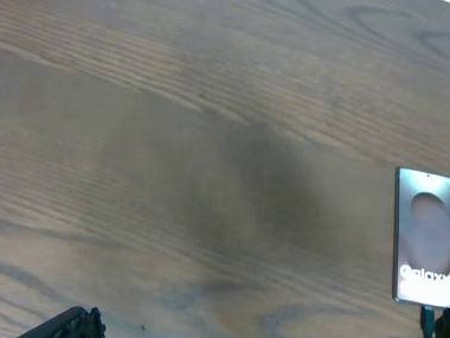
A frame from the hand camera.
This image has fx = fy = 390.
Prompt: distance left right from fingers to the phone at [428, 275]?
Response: Right 17 cm.

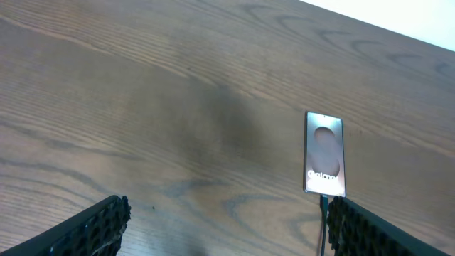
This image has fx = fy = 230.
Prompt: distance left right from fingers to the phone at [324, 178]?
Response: Right 17 cm.

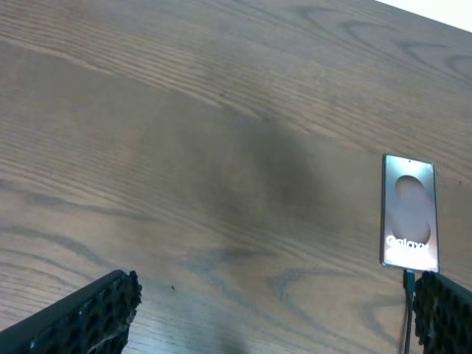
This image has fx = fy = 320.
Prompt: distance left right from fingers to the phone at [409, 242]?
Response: Right 17 cm.

